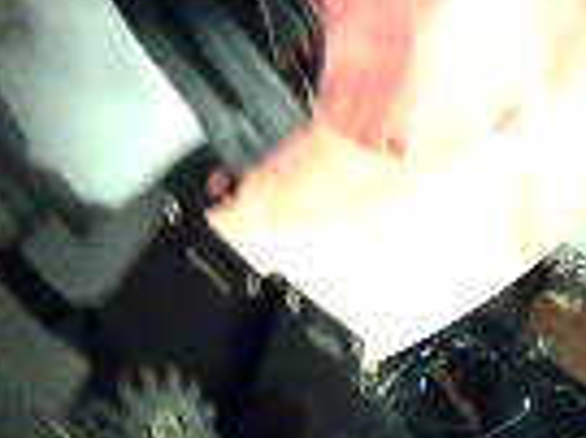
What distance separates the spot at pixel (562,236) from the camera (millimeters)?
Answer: 376 mm
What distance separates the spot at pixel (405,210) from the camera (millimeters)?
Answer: 254 mm
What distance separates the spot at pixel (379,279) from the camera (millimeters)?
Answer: 299 mm
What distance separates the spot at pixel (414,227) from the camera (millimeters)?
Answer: 269 mm
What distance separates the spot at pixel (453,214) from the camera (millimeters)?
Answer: 273 mm
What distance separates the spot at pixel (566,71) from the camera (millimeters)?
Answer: 212 mm
